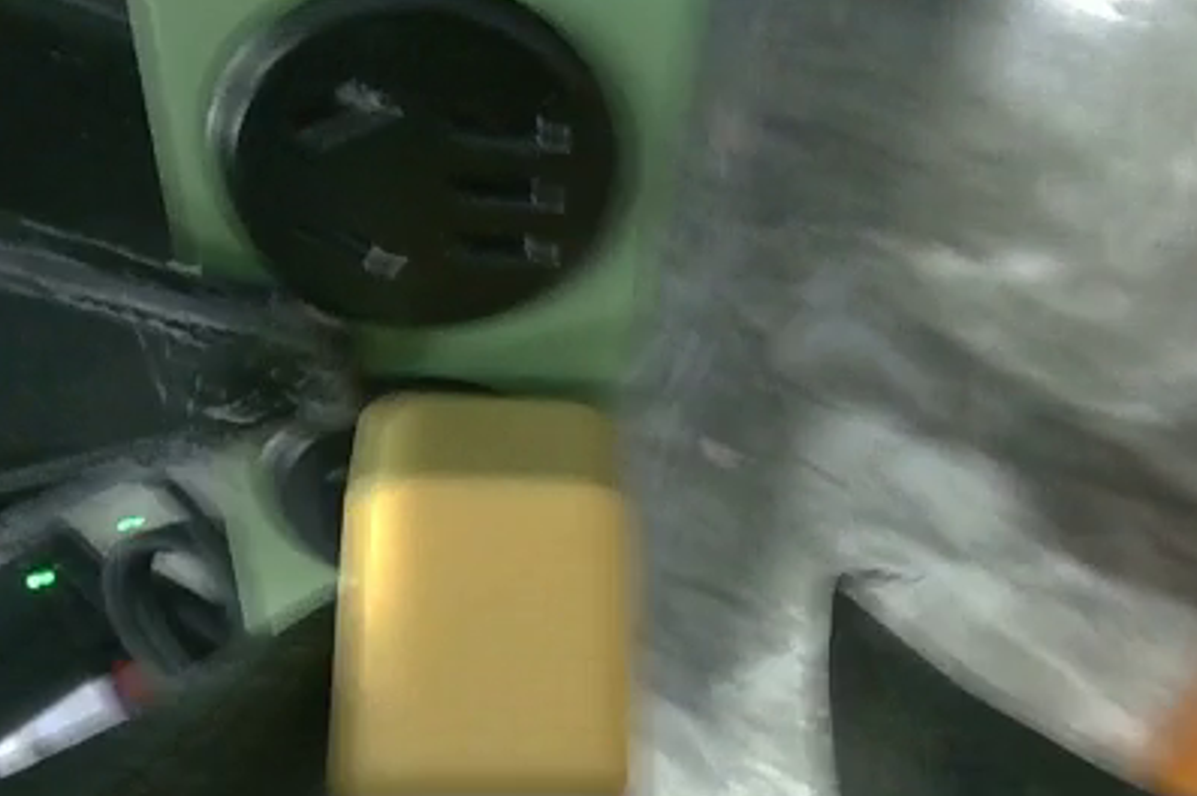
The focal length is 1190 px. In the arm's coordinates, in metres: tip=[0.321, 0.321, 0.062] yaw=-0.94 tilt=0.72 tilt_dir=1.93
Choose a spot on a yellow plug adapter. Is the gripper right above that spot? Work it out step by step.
Yellow plug adapter: at (480, 746)
Going straight down, the gripper lands at: (800, 437)
Offset right in the image ≈ 0.020 m (as if seen from straight overhead; perspective puts the point's pixel left of the landing spot)
Offset up in the image ≈ 0.025 m (as if seen from straight overhead; perspective puts the point's pixel below the landing spot)
Image right, in the arm's axes = (cos(yaw), sin(yaw)) = (cos(-0.94), sin(-0.94)) = (0.590, -0.808)
Image up, in the arm's axes = (-sin(yaw), cos(yaw)) = (0.808, 0.590)
Move = offset right * image right + offset up * image up = 0.020 * (0.590, -0.808) + 0.025 * (0.808, 0.590) = (0.032, -0.001) m
New position = tip + move = (0.321, 0.321) + (0.032, -0.001) = (0.353, 0.320) m
Distance to move = sqrt(0.032^2 + (-0.001)^2) = 0.032 m
Lined up (within 0.02 m)? 0.032 >= 0.02, so no
